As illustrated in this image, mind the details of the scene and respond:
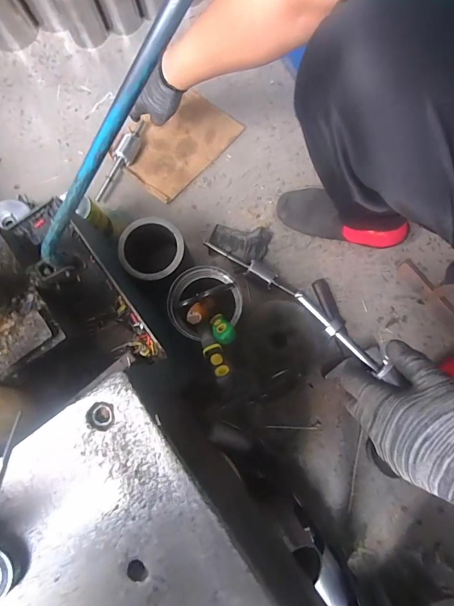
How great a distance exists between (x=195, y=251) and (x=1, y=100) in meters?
0.610

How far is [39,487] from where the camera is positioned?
0.270m

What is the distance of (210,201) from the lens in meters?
0.745

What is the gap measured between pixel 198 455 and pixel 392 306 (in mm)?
467

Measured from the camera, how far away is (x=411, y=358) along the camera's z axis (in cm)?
31.5

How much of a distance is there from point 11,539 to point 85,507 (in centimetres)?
5.3

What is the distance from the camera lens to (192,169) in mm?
748

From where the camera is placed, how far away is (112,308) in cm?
47.0

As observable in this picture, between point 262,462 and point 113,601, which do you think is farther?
point 262,462

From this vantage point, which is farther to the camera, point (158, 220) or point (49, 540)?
point (158, 220)

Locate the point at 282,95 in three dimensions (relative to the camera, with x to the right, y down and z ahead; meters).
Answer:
(0.132, -0.500, 0.753)

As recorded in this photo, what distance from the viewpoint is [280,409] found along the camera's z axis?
2.296 ft

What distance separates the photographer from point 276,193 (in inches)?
29.20

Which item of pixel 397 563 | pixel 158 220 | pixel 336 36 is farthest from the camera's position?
pixel 397 563

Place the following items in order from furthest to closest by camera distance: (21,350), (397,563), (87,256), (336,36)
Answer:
(397,563)
(87,256)
(21,350)
(336,36)

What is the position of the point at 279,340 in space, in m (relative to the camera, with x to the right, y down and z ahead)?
(0.097, 0.057, 0.640)

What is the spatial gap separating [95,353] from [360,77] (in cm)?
41.0

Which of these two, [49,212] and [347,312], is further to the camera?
[347,312]

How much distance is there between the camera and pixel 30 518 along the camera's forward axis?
26.8 centimetres

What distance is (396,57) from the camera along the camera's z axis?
24.6 centimetres

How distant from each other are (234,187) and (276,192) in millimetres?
95

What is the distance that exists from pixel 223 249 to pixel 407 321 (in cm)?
40.7

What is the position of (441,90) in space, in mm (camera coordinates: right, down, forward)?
(176, -177, 256)
